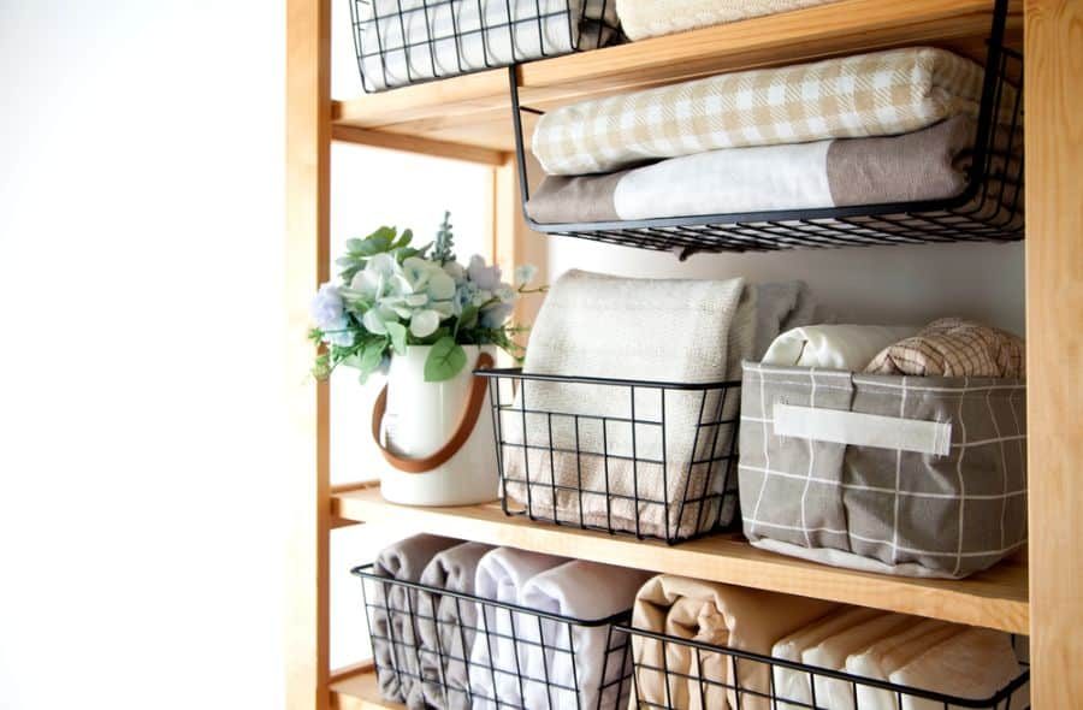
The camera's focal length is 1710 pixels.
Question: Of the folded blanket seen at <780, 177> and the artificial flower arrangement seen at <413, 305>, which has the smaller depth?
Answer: Of the folded blanket seen at <780, 177> and the artificial flower arrangement seen at <413, 305>, nearest the camera position is the folded blanket.

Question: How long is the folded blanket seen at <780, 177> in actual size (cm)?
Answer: The physical length of the folded blanket seen at <780, 177> comes to roughly 39.4 cm.

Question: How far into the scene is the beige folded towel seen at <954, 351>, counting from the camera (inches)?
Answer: The beige folded towel seen at <954, 351> has a depth from the camera of 52.3 in.

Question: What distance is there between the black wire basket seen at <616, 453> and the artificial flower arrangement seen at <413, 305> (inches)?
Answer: The segment joining the black wire basket seen at <616, 453> and the artificial flower arrangement seen at <413, 305> has a length of 10.0 in.

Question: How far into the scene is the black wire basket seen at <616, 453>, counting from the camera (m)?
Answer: Seen from the camera, the black wire basket seen at <616, 453> lies at a depth of 1.507 m.

